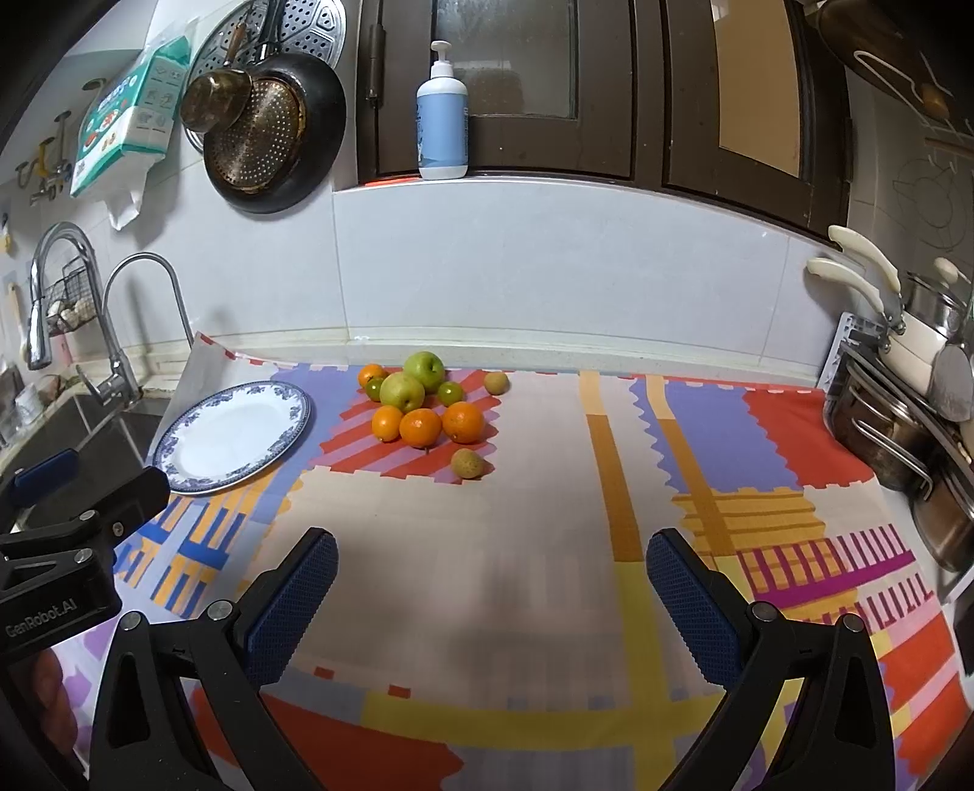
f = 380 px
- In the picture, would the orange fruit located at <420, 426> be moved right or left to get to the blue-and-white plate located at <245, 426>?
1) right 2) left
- 2) left
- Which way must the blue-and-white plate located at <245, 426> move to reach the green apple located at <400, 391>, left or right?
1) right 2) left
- 1) right
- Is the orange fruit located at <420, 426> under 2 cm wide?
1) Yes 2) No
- 2) No
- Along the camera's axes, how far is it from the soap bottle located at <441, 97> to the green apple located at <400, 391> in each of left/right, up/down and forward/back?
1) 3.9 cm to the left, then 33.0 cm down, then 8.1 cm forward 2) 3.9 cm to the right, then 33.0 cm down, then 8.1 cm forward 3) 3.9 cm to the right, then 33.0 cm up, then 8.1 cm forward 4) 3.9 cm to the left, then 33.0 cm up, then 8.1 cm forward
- 1) 3.9 cm to the left, then 33.0 cm down, then 8.1 cm forward
